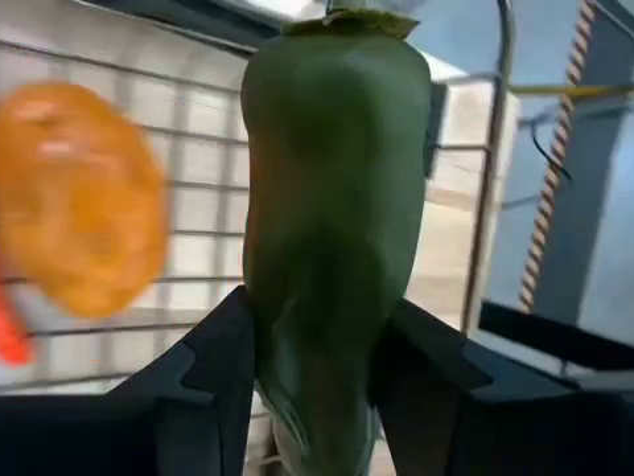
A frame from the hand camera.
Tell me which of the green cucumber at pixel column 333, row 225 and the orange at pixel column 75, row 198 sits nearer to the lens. Closer: the green cucumber
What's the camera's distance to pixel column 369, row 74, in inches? Close to 2.8 inches.
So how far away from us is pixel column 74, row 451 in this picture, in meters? 0.035 meters or so.
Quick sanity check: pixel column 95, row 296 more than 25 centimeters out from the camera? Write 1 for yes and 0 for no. 0
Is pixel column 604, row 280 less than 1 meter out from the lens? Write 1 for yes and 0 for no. 0
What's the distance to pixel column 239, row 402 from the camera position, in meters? Maybe 0.076 meters.
